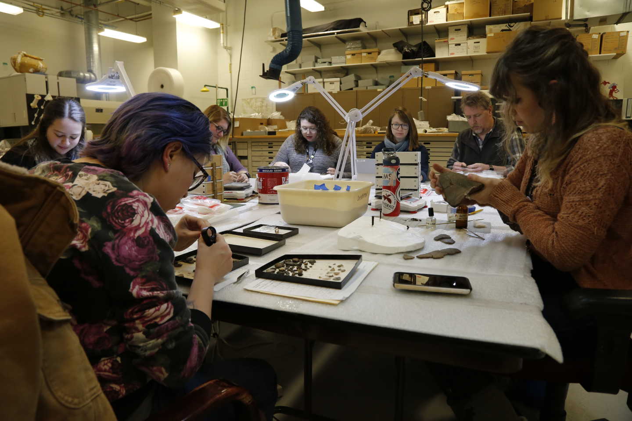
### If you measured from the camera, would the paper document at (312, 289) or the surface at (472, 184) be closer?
paper document at (312, 289)

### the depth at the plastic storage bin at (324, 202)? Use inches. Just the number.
62.9

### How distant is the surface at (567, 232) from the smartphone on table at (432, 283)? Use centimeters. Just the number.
34.3

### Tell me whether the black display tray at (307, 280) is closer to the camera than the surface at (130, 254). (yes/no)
No.

